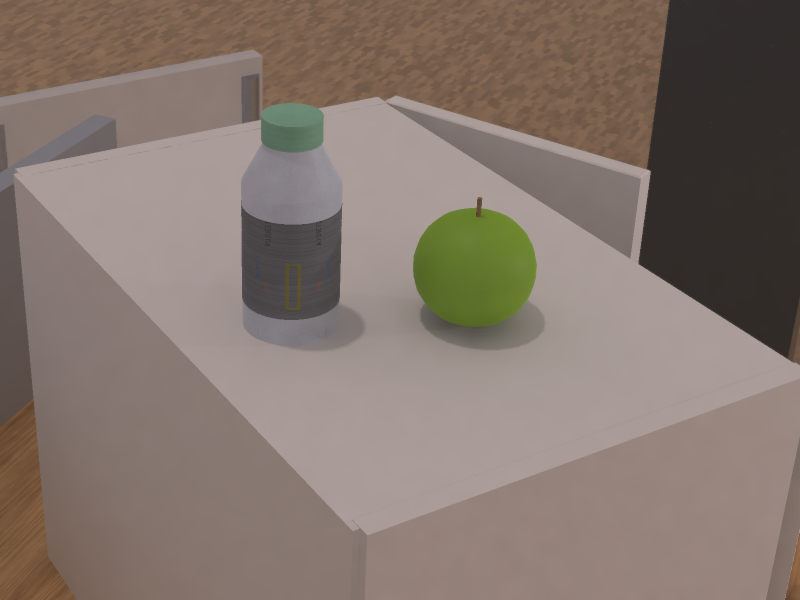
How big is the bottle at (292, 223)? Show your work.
Real size: about 12.1 cm
Endpoints: (292, 103), (292, 345)
Size in pixels = 345 - 103 = 242 px
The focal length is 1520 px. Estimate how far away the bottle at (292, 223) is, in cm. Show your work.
Depth = focal length * real size / size in pixels = 1520 * 12.1 / 242 = 76.0 cm
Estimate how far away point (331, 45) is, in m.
4.643
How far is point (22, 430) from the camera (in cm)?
120.0
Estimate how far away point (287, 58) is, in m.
4.529
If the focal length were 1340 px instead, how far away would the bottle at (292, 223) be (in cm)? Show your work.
Depth = focal length * real size / size in pixels = 1340 * 12.1 / 242 = 67.0 cm
